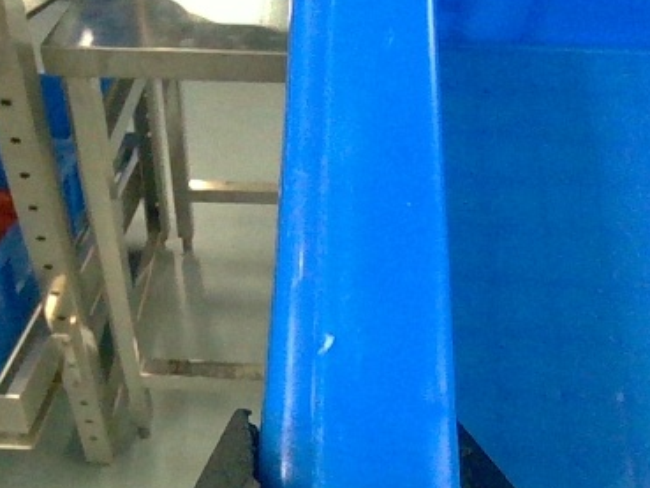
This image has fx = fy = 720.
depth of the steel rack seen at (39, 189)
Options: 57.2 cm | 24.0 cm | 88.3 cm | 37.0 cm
88.3 cm
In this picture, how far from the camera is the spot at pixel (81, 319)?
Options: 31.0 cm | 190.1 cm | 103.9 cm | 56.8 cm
103.9 cm
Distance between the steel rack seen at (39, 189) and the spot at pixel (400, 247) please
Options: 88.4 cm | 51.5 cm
88.4 cm
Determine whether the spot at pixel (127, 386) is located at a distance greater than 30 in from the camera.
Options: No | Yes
Yes
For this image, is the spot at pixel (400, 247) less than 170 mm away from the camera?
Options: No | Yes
Yes
